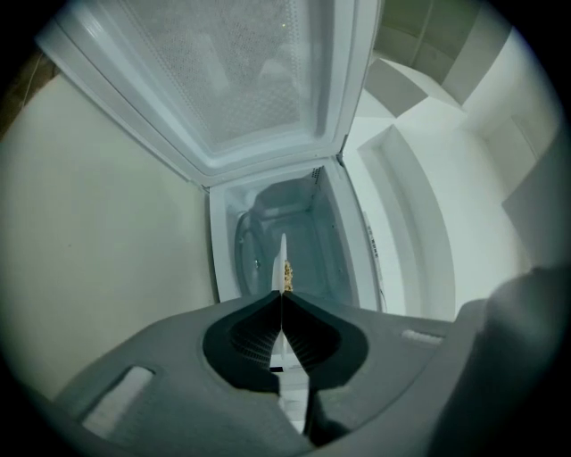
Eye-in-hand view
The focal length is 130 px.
| distance from camera to point 232,277 | 7.5 in. |
| viewer distance to point 191,294 | 5.9 in. |
| distance camera to point 219,231 | 7.9 in. |
| distance camera to point 338,141 | 6.6 in. |
